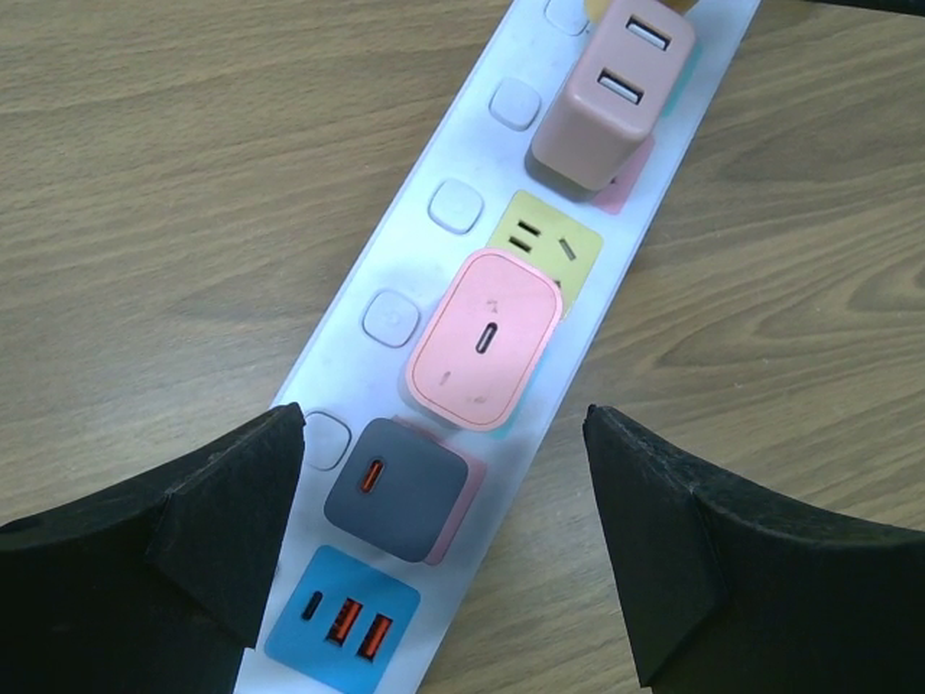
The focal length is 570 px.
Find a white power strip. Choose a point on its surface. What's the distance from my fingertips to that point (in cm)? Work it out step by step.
Where the fingertips would meet: at (444, 417), depth ≈ 14.9 cm
White power strip: at (448, 208), depth ≈ 17.9 cm
Ahead = object depth − fingertip depth = 17.9 − 14.9 = 3.0 cm
Right of the fingertips ≈ 0.0 cm
Down from the fingertips ≈ -6.2 cm
Total distance = √(ahead² + right² + down²) = √(3.0² + 0.0² + (-6.2)²) = 6.9 cm
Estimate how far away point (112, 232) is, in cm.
19.1
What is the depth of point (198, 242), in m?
0.195
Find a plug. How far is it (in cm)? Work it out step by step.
Pixel: (604, 112)
Edge pixels: (574, 68), (658, 118)
Apparent span = √((658 − 574)² + (118 − 68)²) = 98 px
Actual span ≈ 2.5 cm
Depth = focal length × actual span ÷ apparent span = 570 × 2.5 ÷ 98 = 14.5 cm
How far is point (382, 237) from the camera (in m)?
0.175
